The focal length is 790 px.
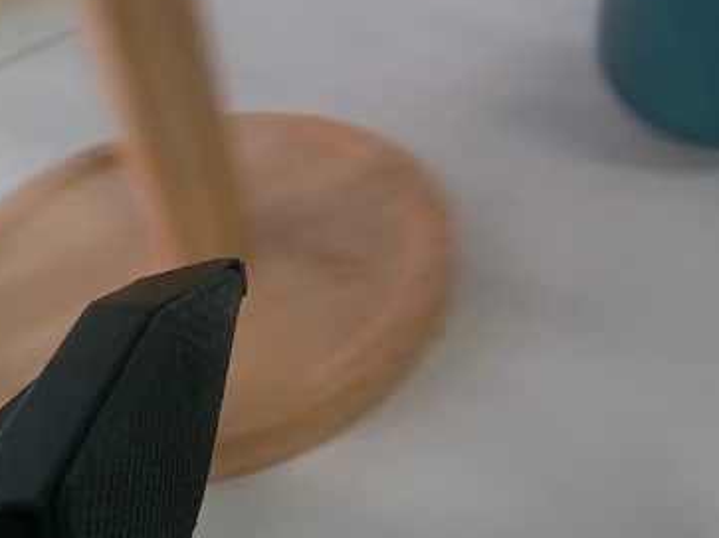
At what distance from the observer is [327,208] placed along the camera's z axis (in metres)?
0.217

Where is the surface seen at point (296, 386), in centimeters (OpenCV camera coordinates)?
(-1.4, 2.6, 17.7)

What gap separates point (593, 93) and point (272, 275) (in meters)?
0.135

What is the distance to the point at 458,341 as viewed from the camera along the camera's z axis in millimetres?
192

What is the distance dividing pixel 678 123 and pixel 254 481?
0.162 m

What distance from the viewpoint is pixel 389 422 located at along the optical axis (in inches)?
7.00

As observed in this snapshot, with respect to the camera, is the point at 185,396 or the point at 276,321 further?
the point at 276,321

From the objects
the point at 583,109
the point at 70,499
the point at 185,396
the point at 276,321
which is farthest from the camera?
the point at 583,109

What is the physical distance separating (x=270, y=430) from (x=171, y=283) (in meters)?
0.087

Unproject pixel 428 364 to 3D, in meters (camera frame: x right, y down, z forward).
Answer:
(0.017, 0.023, 0.188)

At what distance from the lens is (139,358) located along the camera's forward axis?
7.4 cm

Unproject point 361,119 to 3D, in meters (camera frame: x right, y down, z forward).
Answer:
(0.001, -0.051, 0.263)

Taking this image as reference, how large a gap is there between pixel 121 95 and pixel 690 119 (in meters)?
0.162

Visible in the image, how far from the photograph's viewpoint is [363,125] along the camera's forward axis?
26.0cm

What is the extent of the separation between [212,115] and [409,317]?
6.5 centimetres

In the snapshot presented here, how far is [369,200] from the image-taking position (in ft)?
0.716

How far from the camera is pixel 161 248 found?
19.9 centimetres

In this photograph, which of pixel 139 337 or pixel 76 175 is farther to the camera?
pixel 76 175

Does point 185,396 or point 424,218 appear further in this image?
point 424,218

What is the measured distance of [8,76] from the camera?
305mm

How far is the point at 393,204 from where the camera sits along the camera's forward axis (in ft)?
0.708

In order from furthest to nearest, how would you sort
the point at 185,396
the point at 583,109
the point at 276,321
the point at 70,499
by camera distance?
the point at 583,109, the point at 276,321, the point at 185,396, the point at 70,499
